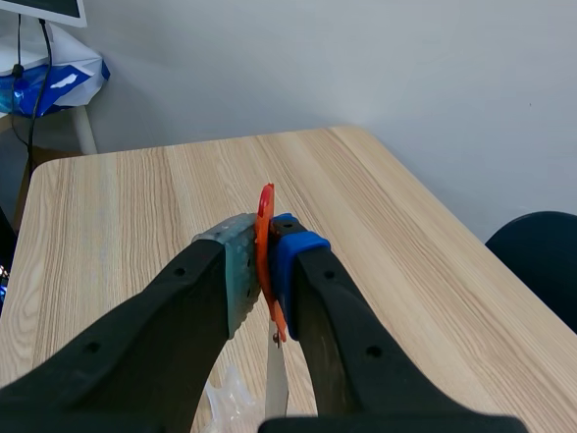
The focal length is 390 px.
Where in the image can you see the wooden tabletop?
(130,211)

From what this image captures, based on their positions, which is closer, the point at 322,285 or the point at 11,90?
the point at 322,285

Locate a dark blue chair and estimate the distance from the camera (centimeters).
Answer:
(556, 271), 47.7 centimeters

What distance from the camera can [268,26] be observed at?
2.363 ft

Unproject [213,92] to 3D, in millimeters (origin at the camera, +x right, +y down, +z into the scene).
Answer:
(-162, -267, 837)

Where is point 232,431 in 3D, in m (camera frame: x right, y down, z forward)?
(-0.041, 0.156, 0.277)

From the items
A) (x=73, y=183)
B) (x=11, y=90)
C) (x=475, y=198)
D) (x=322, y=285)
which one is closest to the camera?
(x=322, y=285)

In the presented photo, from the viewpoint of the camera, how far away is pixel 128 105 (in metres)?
0.920

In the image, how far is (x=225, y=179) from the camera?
0.629 m

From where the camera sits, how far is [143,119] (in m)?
0.933

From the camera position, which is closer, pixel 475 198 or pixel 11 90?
pixel 11 90

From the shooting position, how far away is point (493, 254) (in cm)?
52.5

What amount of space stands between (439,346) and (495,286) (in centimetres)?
13.3

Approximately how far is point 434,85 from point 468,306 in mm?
433

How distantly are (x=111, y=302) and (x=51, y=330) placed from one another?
0.062m

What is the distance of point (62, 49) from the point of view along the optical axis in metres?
0.787

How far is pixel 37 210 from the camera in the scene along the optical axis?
54.6 centimetres

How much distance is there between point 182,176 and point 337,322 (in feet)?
1.942

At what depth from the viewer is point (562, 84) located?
0.637m
